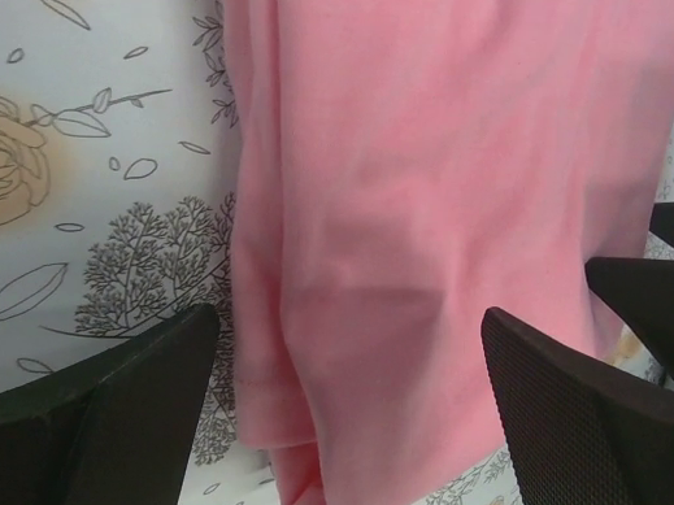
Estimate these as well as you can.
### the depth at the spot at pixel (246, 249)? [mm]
138

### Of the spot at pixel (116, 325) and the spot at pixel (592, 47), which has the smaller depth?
spot at pixel (116, 325)

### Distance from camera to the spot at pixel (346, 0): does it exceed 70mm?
Yep

